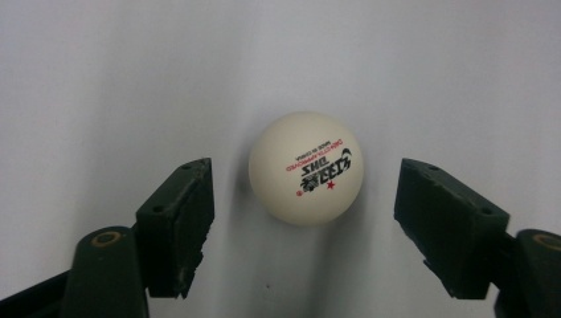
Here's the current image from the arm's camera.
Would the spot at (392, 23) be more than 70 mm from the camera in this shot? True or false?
True.

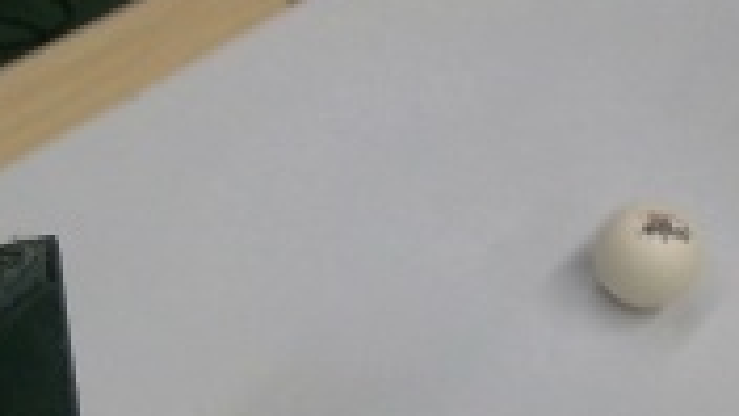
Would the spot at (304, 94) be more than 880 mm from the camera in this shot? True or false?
False.

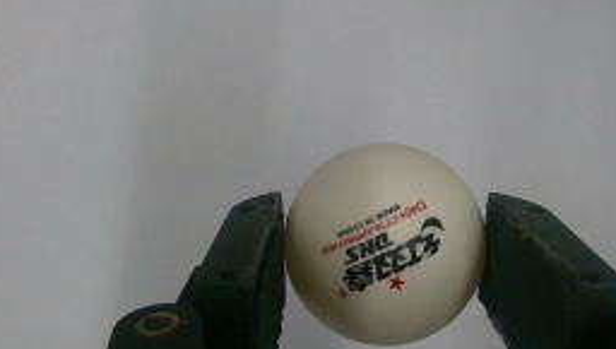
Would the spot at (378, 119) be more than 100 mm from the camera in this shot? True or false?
True.

